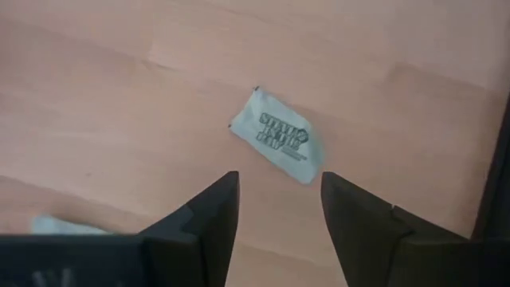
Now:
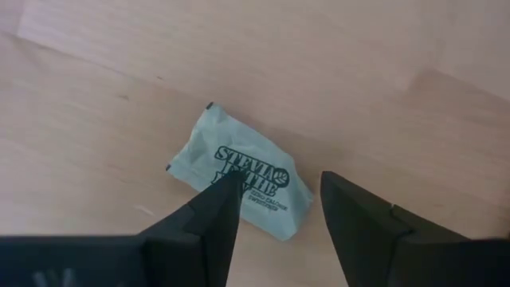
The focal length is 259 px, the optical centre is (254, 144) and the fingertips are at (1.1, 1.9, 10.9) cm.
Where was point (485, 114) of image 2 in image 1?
[446, 92]
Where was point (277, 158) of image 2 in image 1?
[299, 123]
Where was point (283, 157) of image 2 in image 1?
[303, 122]
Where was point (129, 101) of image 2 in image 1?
[206, 93]
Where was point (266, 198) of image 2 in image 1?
[293, 152]
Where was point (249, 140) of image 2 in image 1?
[280, 111]
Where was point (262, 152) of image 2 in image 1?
[289, 119]
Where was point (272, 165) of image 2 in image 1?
[296, 127]
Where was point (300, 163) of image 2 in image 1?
[315, 126]
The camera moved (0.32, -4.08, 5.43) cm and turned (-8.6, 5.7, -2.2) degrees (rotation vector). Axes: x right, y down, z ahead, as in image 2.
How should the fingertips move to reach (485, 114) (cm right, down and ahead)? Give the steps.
Match in image 1: (446, 92)
Lens distortion: small
Corrected for the turn = (446, 92) rotated by (8.6, -5.7, 2.2) degrees = (418, 62)
Shift in x = 418 - 485 = -67 px
Pixels from centre = 418 - 254 = 164 px
Depth = (focal length * move right - pixels from centre * move ahead) / shift = (259 * 0.32 - 164 * 5.43) / (-67) = (82.88 - 890.52) / (-67) = -807.64 / (-67) = 12.1 cm
Right of the camera = (x - centre x) * depth / focal length = (485 - 254) * 12.1 / 259 = 10.8 cm
Down from the camera = (y - centre y) * depth / focal length = (114 - 144) * 12.1 / 259 = -1.4 cm
Offset = (right, down, depth) - fingertips = (10.8, -1.4, 12.1) - (1.1, 1.9, 10.9) = (9.7, -3.3, 1.2) cm
Between the fingers? no
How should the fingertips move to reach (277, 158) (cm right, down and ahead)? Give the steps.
Match in image 1: (299, 123)
Lens distortion: small
Corrected for the turn = (299, 123) rotated by (8.6, -5.7, 2.2) degrees = (275, 85)
Shift in y = 85 - 158 = -73 px
Pixels from centre = 85 - 144 = -59 px
Depth = (focal length * move down - pixels from centre * move ahead) / shift = (259 * (-4.08) - (-59) * 5.43) / (-73) = (-1056.72 - (-320.37)) / (-73) = -736.35 / (-73) = 10.1 cm
Right of the camera = (x - centre x) * depth / focal length = (277 - 254) * 10.1 / 259 = 0.9 cm
Down from the camera = (y - centre y) * depth / focal length = (158 - 144) * 10.1 / 259 = 0.5 cm
Offset = (right, down, depth) - fingertips = (0.9, 0.5, 10.1) - (1.1, 1.9, 10.9) = (-0.2, -1.4, -0.8) cm
Between the fingers? maybe
